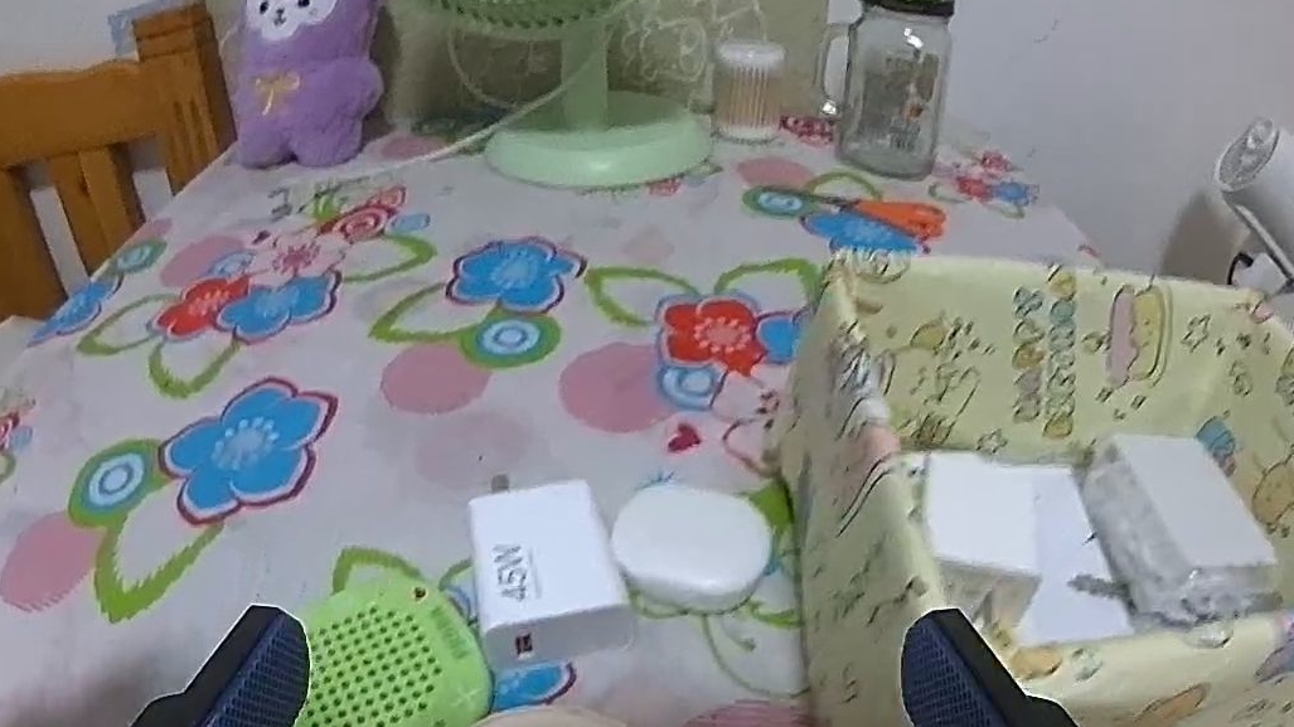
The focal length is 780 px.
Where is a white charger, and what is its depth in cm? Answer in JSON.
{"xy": [542, 570], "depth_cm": 23.6}
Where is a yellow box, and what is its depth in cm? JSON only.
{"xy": [1087, 698], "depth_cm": 11.9}
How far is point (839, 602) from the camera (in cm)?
18.1
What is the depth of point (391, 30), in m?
0.62
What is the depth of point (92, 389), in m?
0.36
